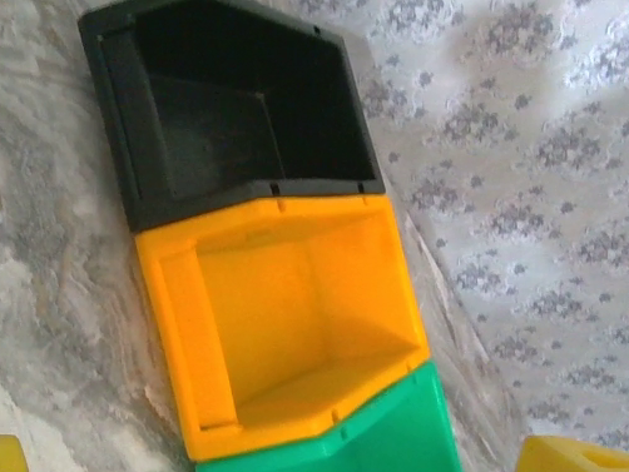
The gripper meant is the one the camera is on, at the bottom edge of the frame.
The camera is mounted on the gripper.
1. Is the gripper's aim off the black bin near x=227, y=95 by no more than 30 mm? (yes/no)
no
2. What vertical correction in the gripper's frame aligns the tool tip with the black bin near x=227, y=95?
up: 3.7 cm
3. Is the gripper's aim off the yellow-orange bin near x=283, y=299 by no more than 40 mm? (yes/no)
no
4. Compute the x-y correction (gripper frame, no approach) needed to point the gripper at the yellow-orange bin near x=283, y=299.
right: 1.1 cm, then down: 10.0 cm
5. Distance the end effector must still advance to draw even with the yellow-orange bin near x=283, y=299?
25.4 cm
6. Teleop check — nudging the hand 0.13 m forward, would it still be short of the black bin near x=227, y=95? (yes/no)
yes
